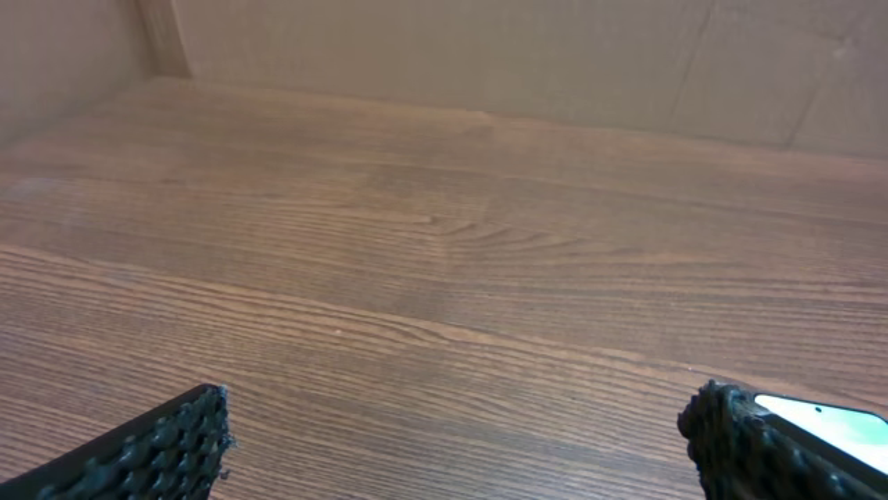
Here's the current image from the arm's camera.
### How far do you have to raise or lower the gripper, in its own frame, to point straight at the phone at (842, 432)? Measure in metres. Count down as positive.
+0.129

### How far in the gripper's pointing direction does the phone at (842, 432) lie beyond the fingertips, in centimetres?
10.9

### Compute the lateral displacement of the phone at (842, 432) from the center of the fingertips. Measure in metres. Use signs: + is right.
+0.223

